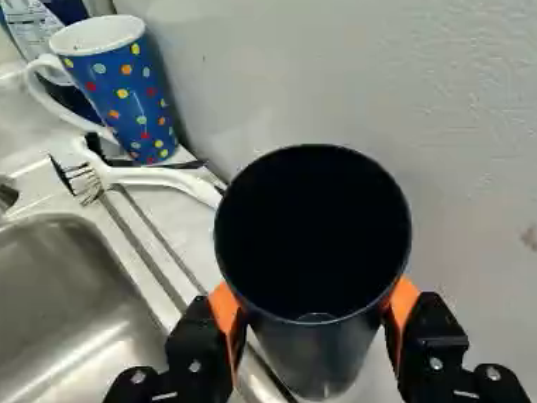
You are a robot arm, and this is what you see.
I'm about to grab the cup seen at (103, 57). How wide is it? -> 12.8 centimetres
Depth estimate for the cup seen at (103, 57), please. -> 30.3 centimetres
